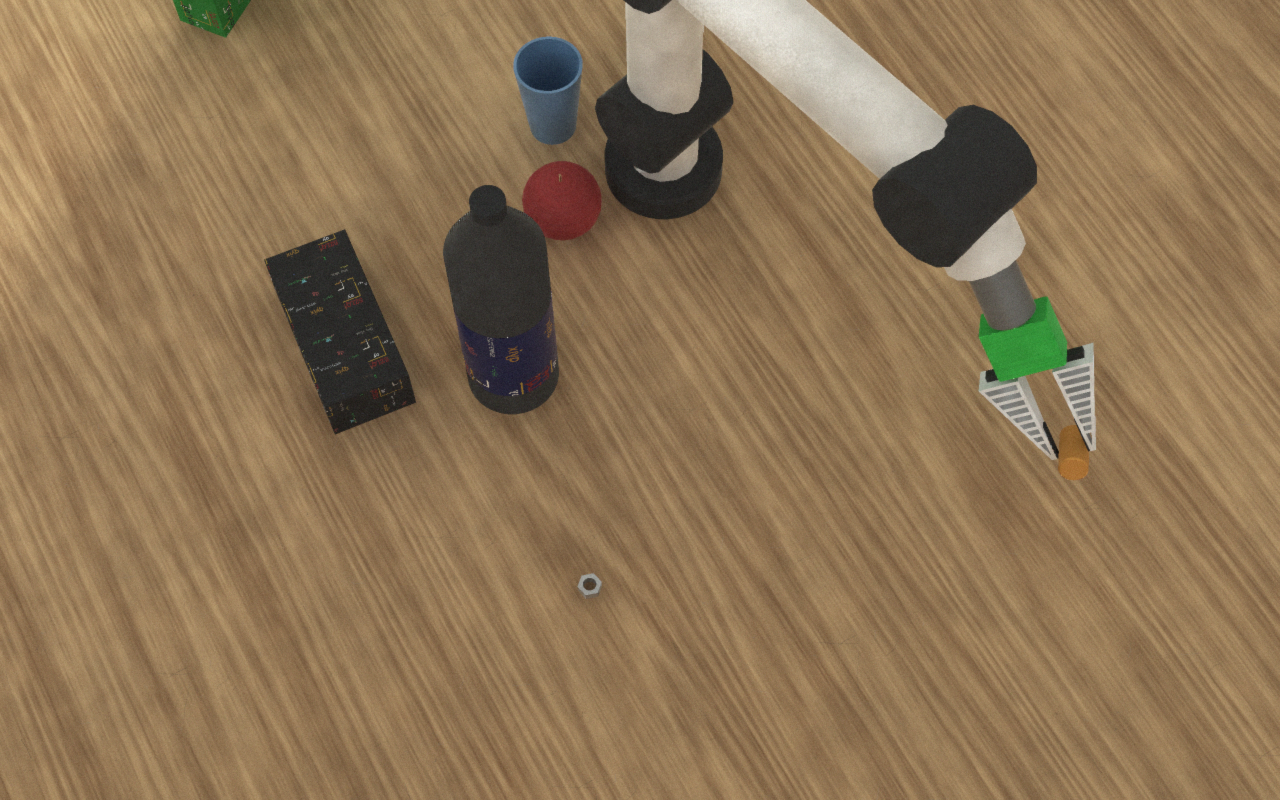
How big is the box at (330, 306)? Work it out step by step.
True span ≈ 18.2 cm
Opposite edges: (305, 244), (377, 417)
Span in pixels = √((377 − 305)² + (417 − 244)²) = 187 px
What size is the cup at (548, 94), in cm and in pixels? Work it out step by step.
True span ≈ 10.8 cm
Opposite edges: (548, 37), (548, 143)
Span in pixels = 143 − 37 = 106 px
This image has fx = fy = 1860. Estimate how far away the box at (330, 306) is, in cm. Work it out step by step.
Depth = focal length × true span / span in pixels = 1860 × 18.2 / 187 = 181.0 cm
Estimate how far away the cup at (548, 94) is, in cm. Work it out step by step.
Depth = focal length × true span / span in pixels = 1860 × 10.8 / 106 = 189.5 cm
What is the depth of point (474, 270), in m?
1.54
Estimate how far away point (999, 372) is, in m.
1.58
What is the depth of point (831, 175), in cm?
188.0
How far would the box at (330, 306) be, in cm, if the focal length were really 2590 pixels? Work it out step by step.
Depth = focal length × true span / span in pixels = 2590 × 18.2 / 187 = 252.1 cm
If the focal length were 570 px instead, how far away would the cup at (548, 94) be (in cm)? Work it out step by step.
Depth = focal length × true span / span in pixels = 570 × 10.8 / 106 = 58.1 cm
